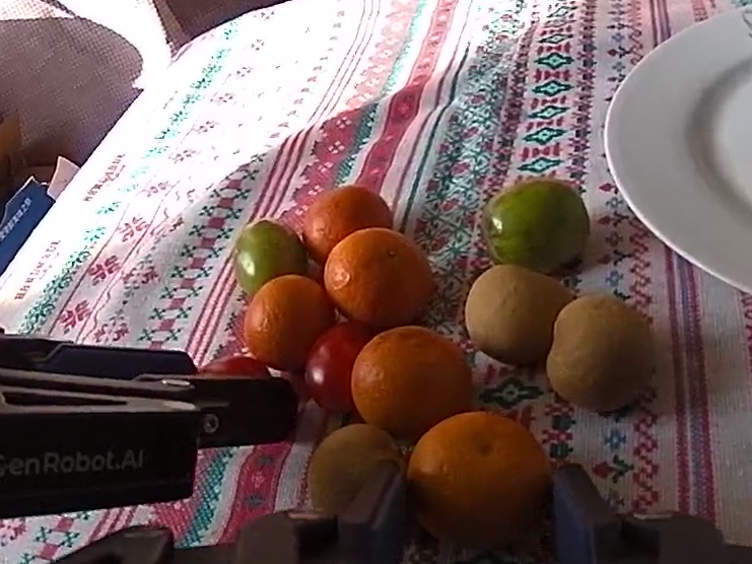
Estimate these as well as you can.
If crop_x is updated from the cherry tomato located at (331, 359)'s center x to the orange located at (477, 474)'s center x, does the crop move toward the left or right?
Right
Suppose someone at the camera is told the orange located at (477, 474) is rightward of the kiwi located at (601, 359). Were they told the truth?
No
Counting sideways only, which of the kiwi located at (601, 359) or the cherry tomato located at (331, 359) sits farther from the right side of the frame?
The cherry tomato
